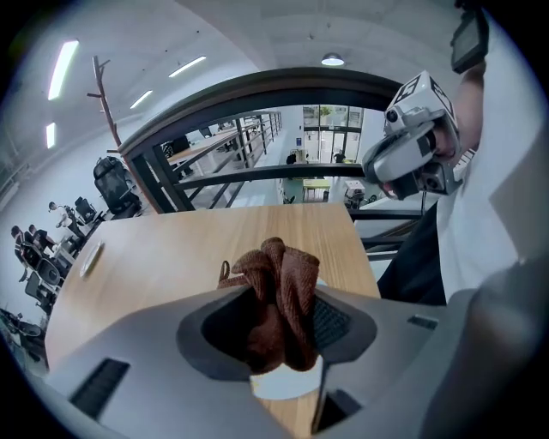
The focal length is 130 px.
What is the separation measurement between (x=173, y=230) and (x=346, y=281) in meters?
0.385

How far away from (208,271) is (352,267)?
0.233 meters

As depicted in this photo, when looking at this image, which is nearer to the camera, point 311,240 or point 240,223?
point 311,240

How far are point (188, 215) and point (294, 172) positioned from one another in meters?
0.318

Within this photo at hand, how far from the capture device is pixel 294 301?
0.235 feet

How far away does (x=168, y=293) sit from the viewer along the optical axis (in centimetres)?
17.0

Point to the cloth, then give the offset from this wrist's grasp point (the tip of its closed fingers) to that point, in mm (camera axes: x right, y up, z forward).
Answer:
[282, 266], offset (-2, 20, -23)

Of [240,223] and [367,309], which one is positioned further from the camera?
[240,223]

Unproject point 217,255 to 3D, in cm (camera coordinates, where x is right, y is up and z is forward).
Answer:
(-10.3, -6.6, 21.8)

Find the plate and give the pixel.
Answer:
(287, 382)

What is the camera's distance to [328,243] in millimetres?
205

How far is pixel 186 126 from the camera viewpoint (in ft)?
0.808

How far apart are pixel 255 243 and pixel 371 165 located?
0.203 metres

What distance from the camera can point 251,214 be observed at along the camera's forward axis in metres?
0.280

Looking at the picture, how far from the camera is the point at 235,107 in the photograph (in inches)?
8.47

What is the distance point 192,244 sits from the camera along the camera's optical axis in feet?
0.795

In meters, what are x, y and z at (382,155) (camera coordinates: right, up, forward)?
(0.106, 0.063, 0.098)

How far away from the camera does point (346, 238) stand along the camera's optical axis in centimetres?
20.5

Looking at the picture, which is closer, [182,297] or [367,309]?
[367,309]
